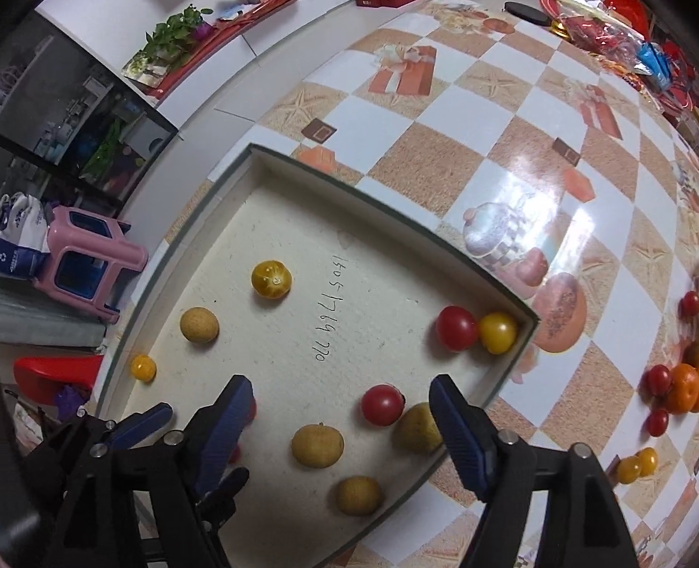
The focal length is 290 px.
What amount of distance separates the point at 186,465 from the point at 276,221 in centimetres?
16.3

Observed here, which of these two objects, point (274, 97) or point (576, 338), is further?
point (274, 97)

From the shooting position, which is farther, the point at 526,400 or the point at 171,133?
the point at 171,133

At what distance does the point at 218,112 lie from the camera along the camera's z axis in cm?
111.0

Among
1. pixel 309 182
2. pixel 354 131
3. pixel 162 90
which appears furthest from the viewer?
pixel 162 90

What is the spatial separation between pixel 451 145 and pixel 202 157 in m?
1.21

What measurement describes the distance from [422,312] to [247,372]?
0.12 metres

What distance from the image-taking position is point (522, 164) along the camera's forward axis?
0.554 ft

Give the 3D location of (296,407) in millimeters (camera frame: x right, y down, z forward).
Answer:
(-32, 74, 158)

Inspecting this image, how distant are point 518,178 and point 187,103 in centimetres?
143.7

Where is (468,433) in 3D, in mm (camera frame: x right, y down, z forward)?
(36, 44, 72)

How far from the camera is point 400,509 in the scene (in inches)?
5.25

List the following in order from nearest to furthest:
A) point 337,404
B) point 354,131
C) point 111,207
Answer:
1. point 337,404
2. point 354,131
3. point 111,207

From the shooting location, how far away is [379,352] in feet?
0.51

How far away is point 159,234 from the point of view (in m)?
1.00

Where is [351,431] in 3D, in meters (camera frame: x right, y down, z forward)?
(0.002, 0.084, 0.149)

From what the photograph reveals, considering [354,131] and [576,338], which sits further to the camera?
[354,131]

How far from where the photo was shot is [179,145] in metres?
1.12

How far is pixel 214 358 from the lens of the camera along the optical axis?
0.580 feet

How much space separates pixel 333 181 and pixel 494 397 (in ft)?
0.46

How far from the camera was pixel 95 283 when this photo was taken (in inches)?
33.70

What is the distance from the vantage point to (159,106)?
894mm

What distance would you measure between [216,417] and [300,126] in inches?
8.68
